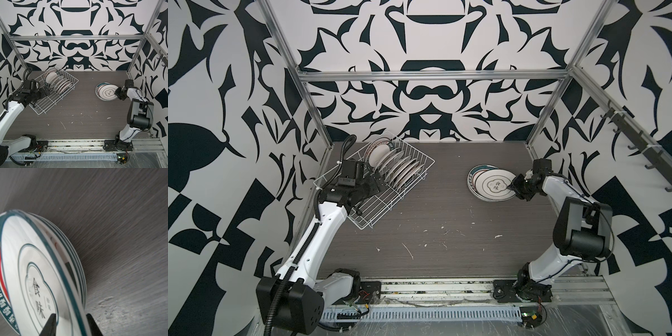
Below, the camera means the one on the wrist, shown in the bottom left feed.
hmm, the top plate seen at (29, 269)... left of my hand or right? The top plate seen at (29, 269)? left.
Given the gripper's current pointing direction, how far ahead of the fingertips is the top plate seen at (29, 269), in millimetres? Around 74 millimetres to go.
